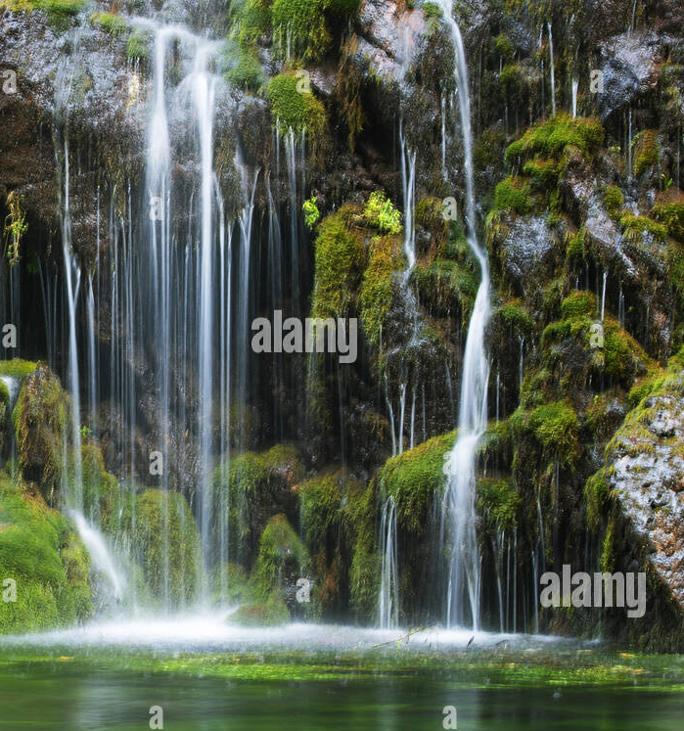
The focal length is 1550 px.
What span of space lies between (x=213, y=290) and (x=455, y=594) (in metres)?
6.68

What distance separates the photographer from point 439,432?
22720mm

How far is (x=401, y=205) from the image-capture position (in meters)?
24.7

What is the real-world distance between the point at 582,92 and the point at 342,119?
12.7 feet

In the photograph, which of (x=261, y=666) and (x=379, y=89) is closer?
(x=261, y=666)

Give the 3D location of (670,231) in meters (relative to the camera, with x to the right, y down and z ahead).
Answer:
(4.50, -1.83, 21.37)

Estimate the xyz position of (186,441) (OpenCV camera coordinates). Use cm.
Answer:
(-256, 126, 2548)

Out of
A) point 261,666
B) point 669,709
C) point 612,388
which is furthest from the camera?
point 612,388

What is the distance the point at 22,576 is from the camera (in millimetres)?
21166

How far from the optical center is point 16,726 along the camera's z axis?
1247 cm

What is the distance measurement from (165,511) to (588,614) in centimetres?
799

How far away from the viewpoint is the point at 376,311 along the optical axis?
23.3 metres

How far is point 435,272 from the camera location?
76.0 feet

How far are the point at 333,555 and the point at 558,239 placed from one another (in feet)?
19.2

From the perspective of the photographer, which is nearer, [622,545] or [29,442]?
[622,545]

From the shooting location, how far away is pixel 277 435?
25158 mm

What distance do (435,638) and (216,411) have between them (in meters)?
6.27

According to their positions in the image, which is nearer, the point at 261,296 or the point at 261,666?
the point at 261,666

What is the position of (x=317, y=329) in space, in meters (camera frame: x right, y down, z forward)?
(-0.38, -0.56, 23.93)

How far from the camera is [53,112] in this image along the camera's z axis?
2521cm

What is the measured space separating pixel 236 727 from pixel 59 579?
9.66 metres

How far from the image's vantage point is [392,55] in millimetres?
24645

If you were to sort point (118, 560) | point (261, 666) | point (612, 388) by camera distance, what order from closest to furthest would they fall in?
point (261, 666), point (612, 388), point (118, 560)
